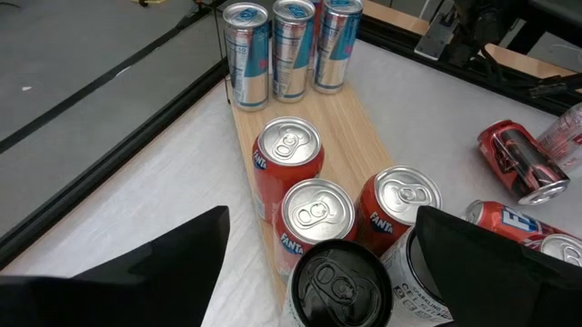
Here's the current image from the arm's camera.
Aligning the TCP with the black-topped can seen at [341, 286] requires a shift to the right.
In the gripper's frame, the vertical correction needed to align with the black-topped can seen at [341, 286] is 2.3 inches down.
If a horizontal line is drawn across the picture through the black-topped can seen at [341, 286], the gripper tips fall above it.
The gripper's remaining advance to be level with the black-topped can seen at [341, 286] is 1.1 inches.
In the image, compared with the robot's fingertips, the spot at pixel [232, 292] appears lower.
